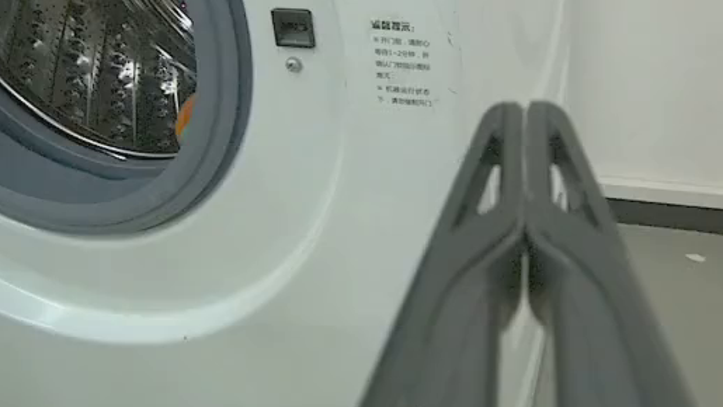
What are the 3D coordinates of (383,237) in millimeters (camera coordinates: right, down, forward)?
(14, 19, 413)

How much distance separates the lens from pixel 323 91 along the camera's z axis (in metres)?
0.395

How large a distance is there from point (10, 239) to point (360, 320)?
0.956 ft

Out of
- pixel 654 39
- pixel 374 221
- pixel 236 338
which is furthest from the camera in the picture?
pixel 654 39

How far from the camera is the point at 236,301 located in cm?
51.4

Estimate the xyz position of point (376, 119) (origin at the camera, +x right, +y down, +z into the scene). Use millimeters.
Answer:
(8, -44, 368)

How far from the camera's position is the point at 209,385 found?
21.97 inches

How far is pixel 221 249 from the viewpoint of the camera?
50.4 cm

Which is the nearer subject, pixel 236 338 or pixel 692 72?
pixel 236 338

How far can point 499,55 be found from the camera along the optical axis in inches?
15.96

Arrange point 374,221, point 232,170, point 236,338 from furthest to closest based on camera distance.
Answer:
point 236,338 → point 232,170 → point 374,221

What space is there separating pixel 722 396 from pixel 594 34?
431 millimetres

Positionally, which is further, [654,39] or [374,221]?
[654,39]

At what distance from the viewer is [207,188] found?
47.8cm

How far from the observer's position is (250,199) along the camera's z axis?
0.468m

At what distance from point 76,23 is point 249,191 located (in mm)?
437

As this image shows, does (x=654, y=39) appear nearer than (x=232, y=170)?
No

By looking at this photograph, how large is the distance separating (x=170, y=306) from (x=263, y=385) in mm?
89

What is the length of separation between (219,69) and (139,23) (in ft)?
1.436

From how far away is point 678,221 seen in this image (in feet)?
2.906

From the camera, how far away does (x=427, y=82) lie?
34.4 cm

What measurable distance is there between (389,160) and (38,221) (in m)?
0.304

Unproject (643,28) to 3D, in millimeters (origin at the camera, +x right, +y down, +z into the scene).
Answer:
(335, -206, 769)
